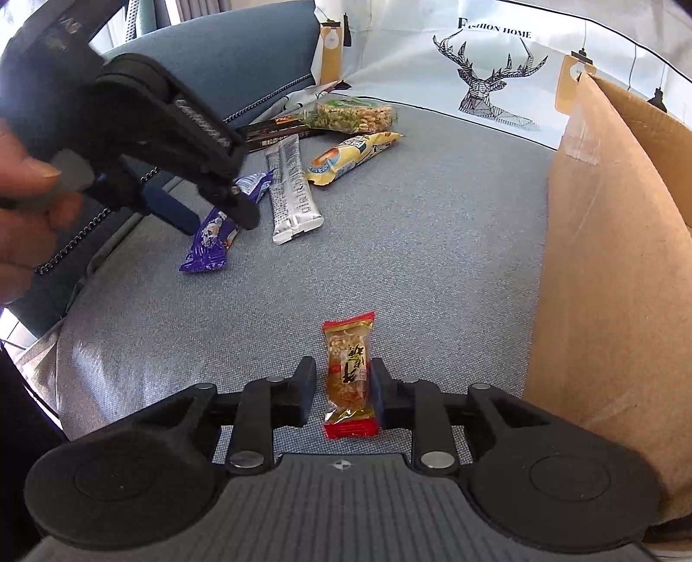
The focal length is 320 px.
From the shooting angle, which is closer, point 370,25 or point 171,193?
point 171,193

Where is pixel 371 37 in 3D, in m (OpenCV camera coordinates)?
(0.052, -0.445, 0.440)

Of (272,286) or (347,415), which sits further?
(272,286)

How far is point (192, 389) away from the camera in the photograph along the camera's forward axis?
0.282 feet

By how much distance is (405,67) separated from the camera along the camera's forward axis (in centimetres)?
43.1

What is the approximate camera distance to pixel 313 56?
41.7cm

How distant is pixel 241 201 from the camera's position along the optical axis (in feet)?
0.58

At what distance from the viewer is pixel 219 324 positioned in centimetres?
19.3

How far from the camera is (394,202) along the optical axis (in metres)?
0.26

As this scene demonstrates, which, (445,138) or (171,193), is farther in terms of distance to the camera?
(445,138)

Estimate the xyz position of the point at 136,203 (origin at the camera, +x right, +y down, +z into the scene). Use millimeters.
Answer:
(-137, -57, 178)

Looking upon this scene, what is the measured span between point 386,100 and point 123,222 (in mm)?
379

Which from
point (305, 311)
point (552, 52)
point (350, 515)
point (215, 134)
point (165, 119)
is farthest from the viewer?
point (552, 52)

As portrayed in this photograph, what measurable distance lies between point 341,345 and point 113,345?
165mm

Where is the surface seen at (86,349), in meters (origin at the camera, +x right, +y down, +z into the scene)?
(-0.190, 0.044, 0.183)

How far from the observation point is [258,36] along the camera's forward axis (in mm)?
312

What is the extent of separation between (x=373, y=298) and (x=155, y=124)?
15.4 cm

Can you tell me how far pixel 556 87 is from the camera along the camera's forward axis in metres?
0.35

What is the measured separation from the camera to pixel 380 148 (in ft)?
1.00

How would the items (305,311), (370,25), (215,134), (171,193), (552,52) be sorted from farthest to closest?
(370,25), (552,52), (171,193), (305,311), (215,134)

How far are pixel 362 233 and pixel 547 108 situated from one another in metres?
0.41

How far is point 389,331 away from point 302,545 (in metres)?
0.15

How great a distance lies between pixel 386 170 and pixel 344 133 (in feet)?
0.28
